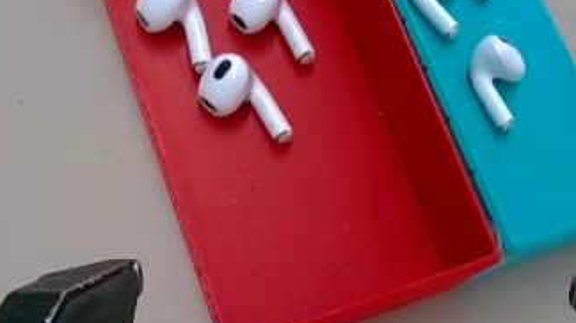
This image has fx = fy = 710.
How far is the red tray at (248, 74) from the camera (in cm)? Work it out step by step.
Actual span: about 7.8 cm
Opposite edges: (143, 111), (400, 22)
Apparent span = sqrt((400 - 143)^2 + (111 - 22)^2) = 272 px
Distance from the camera = focal length * actual span / apparent span = 710 * 7.8 / 272 = 20.4 cm
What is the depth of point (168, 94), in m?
0.209
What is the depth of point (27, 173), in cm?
19.7
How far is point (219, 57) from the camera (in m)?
0.203
